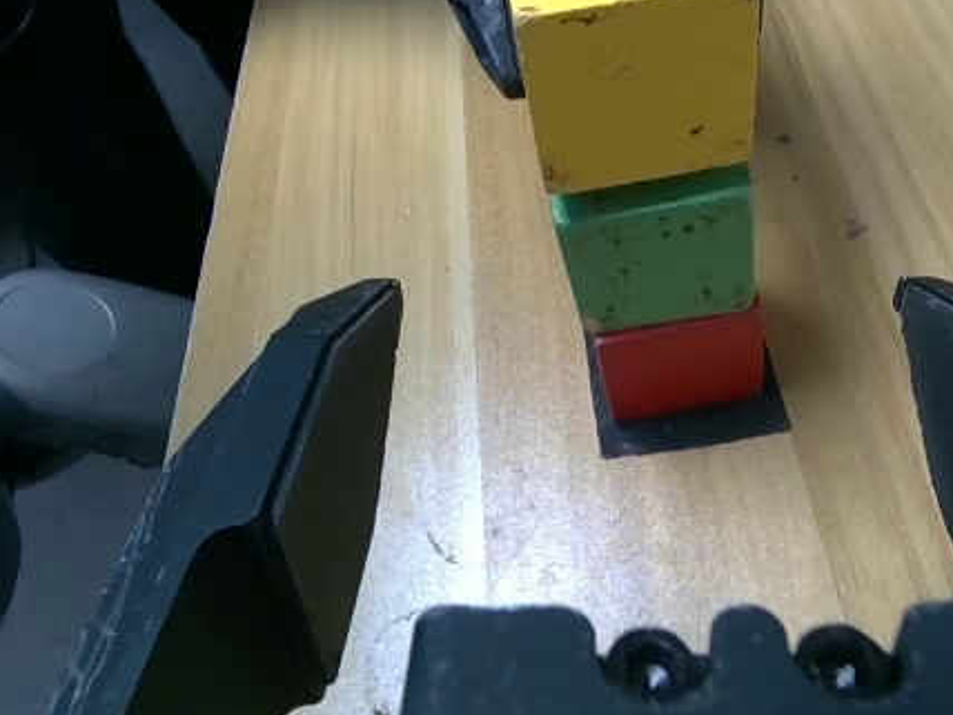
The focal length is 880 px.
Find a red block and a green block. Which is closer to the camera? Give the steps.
Red block: pixel (682, 364), depth ≈ 21.2 cm
Green block: pixel (660, 250), depth ≈ 18.0 cm
Depths: 18.0 < 21.2
Answer: green block
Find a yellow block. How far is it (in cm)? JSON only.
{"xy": [635, 45], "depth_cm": 14.5}
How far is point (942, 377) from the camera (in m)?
0.107
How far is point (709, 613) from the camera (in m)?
0.196
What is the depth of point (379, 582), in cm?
21.3
